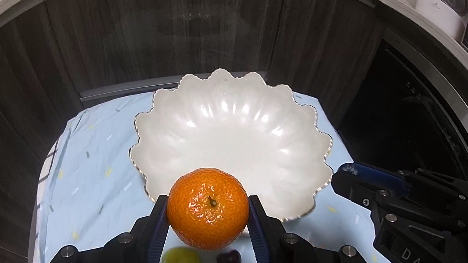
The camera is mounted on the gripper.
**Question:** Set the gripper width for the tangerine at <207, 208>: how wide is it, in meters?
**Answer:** 0.044m

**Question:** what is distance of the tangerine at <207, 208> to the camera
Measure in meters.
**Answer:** 0.096m

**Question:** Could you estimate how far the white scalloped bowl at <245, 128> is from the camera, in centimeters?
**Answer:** 35.9cm

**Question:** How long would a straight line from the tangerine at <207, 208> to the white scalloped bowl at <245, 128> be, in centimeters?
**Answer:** 28.0cm

